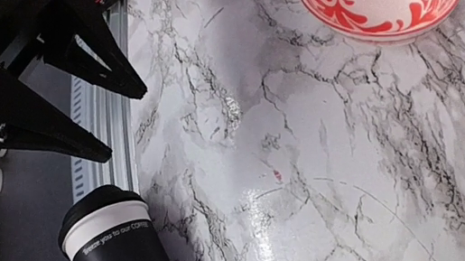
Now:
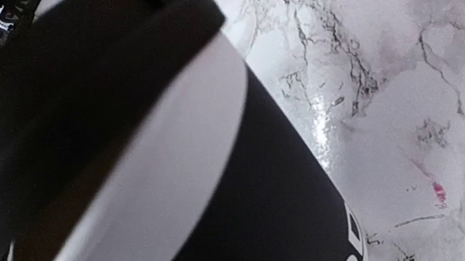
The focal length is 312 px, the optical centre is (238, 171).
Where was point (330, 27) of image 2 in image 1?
[209, 80]
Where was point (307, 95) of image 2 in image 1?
[198, 128]
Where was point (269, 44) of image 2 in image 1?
[172, 94]
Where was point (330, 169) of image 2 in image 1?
[215, 171]
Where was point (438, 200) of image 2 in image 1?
[277, 180]
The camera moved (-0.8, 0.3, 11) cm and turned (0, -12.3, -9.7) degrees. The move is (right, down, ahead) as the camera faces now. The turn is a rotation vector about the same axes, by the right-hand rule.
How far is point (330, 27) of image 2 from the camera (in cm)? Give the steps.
In image 1: (209, 80)
Lens distortion: too large to triangulate
Estimated depth: about 16.8 cm
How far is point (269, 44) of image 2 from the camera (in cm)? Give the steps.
In image 1: (172, 94)
Lens distortion: too large to triangulate
Estimated depth: about 19.4 cm
